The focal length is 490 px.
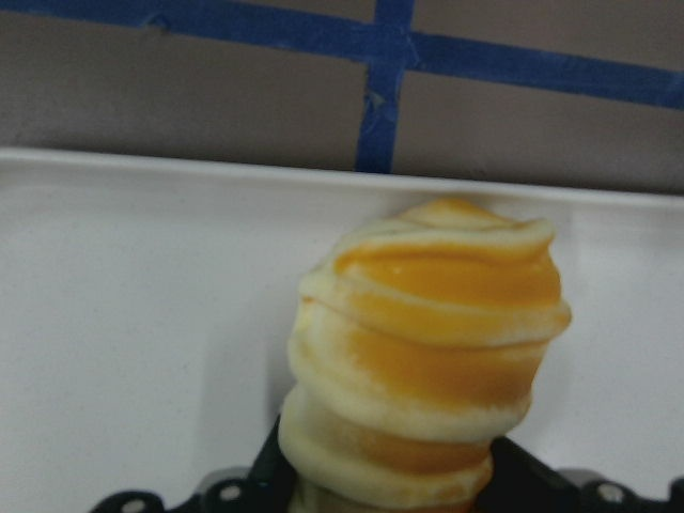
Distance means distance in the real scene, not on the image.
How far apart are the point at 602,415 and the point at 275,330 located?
10.1 cm

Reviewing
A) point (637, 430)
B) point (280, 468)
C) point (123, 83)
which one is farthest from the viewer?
point (637, 430)

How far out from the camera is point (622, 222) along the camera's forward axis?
13.9 cm

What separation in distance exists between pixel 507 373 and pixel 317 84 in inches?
3.37

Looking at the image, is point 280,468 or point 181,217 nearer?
point 280,468

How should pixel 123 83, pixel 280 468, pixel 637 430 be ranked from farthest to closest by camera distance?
pixel 637 430 → pixel 123 83 → pixel 280 468

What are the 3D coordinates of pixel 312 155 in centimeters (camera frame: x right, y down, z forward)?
(-1.0, -2.6, 13.4)

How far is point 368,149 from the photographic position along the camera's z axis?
0.440ft

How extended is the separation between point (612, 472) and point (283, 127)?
0.470 ft

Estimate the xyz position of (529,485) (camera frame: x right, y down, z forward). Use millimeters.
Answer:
(38, 49, 104)

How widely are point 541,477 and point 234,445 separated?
0.085 m

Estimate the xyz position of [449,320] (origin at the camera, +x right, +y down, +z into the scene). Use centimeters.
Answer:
(2.1, 1.4, 10.2)

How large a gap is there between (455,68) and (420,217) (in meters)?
0.044

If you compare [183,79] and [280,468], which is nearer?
[280,468]

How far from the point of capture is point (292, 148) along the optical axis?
13.3 centimetres

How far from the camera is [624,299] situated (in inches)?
5.62

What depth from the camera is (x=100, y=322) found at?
137 millimetres

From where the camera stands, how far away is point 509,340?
105mm

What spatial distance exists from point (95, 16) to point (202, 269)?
2.76 inches

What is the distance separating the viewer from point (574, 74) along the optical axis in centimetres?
13.3

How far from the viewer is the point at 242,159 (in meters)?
0.133

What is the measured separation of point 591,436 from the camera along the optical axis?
0.491ft

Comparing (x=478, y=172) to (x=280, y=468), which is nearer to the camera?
(x=280, y=468)
